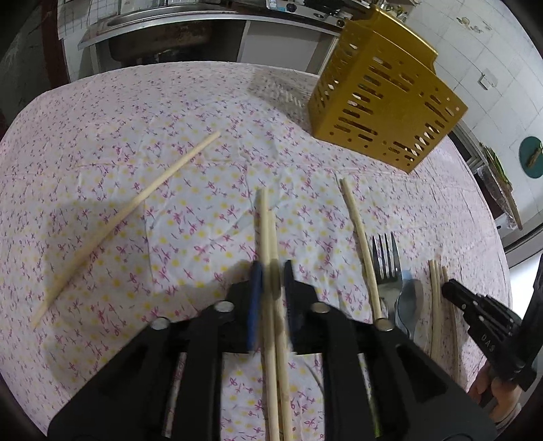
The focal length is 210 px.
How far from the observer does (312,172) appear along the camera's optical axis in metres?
0.175

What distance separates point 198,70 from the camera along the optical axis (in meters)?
0.216

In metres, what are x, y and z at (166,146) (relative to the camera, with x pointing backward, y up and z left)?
(-0.148, 0.057, 0.084)

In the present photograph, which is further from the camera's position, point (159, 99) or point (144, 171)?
point (159, 99)

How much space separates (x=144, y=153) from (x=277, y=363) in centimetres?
17.6

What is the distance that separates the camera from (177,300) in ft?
0.343

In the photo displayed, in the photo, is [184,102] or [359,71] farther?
[184,102]

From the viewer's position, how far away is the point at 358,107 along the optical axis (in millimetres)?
167

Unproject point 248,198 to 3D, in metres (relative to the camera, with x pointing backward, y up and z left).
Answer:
(-0.147, 0.012, 0.016)

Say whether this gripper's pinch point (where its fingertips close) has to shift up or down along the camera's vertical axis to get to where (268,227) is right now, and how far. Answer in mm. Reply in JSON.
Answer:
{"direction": "up", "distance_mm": 28}

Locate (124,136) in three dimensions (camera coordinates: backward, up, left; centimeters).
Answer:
(-14.1, 7.0, 12.9)

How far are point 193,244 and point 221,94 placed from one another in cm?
16.8

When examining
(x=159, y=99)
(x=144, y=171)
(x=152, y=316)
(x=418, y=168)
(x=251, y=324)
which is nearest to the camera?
(x=251, y=324)

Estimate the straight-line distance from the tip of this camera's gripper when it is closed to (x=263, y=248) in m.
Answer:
0.015

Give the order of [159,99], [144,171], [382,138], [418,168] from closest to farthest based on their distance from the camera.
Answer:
1. [144,171]
2. [159,99]
3. [382,138]
4. [418,168]

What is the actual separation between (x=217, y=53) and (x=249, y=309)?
39.90 inches

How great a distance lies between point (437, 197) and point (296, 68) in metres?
1.151

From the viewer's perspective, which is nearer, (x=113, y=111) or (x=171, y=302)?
(x=171, y=302)

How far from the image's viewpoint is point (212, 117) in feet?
0.575

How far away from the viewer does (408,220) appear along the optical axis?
188 mm

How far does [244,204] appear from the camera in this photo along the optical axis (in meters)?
0.144

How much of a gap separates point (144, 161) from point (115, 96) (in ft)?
0.427

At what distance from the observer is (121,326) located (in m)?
0.086

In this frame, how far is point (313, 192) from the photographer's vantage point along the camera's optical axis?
0.166m

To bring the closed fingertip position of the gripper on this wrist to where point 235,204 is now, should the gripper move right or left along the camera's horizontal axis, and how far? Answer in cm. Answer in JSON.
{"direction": "left", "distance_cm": 2.4}

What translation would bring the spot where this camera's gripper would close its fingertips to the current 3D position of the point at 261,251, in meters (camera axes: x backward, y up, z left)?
(-0.001, 0.013, 0.006)

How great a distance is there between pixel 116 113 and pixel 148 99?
0.038 m
